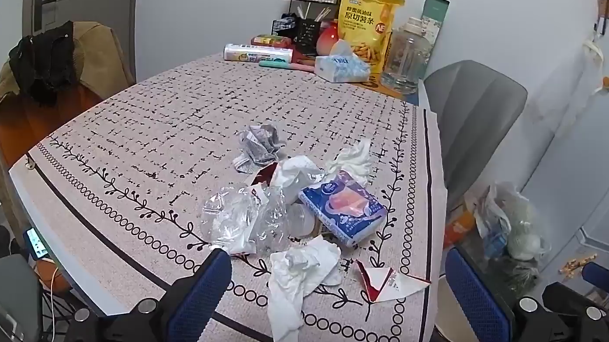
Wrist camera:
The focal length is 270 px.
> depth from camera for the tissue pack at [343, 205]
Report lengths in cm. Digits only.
24.3
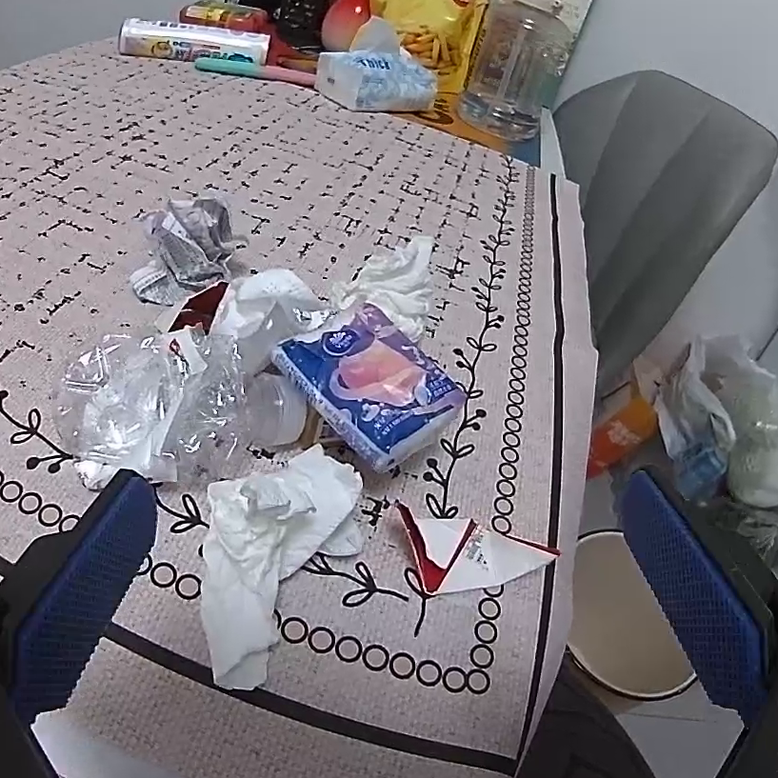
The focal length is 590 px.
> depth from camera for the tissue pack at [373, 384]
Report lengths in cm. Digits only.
24.0
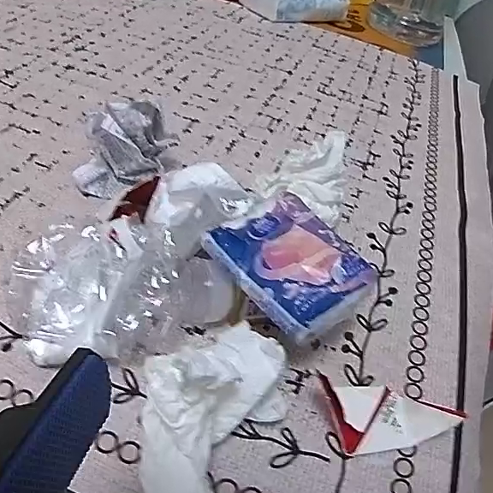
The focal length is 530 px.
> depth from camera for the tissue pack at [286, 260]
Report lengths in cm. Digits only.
23.8
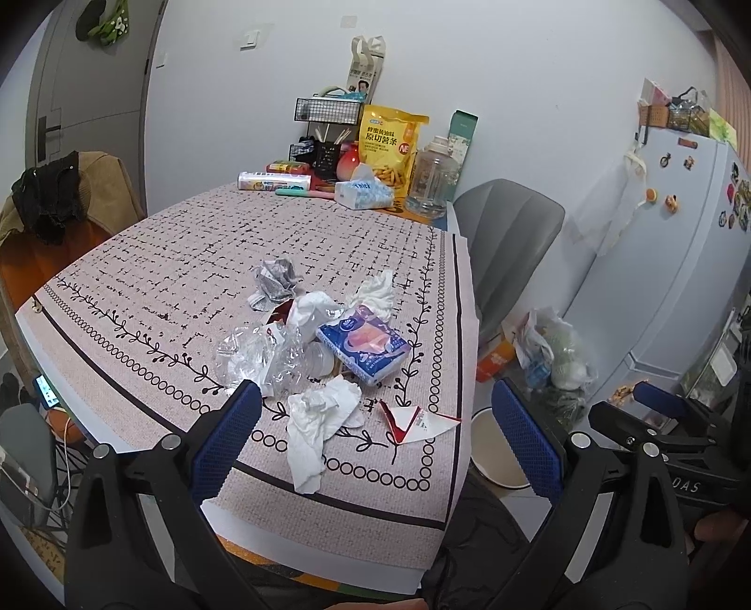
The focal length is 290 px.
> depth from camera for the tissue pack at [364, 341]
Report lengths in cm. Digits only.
24.5
